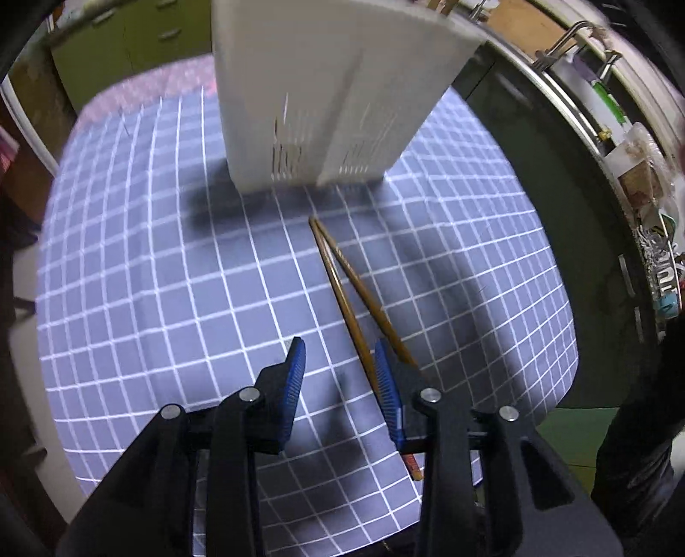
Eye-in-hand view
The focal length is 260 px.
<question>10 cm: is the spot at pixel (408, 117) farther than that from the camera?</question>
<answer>yes</answer>
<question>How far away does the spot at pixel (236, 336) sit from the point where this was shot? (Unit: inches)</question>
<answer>It's about 6.5 in away.</answer>
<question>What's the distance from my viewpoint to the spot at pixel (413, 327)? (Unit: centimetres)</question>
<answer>Somewhere near 19.7 cm.</answer>
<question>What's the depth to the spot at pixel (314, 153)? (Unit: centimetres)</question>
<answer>I'd say 16.6 cm.</answer>
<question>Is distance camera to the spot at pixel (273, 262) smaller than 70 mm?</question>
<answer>no</answer>
